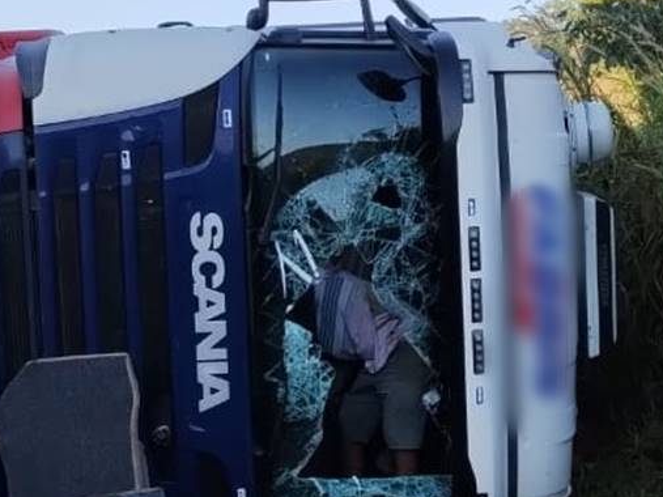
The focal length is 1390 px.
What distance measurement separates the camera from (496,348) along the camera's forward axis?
4434mm

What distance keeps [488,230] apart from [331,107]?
656 mm

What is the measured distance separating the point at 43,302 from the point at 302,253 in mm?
863

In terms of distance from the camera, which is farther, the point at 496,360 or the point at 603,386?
the point at 603,386

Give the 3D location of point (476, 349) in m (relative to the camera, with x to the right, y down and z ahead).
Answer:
(0.46, 0.32, 4.42)

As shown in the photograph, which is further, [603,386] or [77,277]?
[603,386]

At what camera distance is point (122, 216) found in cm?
443

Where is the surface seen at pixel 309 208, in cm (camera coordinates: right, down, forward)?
(-7, -13, 461)

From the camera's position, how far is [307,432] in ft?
15.0

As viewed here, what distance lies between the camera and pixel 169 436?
177 inches

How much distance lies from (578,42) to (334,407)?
347 cm

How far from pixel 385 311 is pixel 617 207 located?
5.44 feet

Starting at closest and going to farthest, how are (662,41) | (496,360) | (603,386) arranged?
(496,360) < (603,386) < (662,41)

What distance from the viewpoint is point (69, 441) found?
438cm

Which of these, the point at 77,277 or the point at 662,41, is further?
the point at 662,41

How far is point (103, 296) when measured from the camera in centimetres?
447

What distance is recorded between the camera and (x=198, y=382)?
444 cm

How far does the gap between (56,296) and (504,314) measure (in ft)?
4.71

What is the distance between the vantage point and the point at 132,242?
14.5 feet

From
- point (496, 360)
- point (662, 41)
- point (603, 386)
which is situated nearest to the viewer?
point (496, 360)

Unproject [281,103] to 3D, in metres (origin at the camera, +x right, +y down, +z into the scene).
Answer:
(-0.16, -0.47, 4.52)

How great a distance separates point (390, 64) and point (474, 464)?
1.32 m

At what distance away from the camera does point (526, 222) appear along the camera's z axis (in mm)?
4505
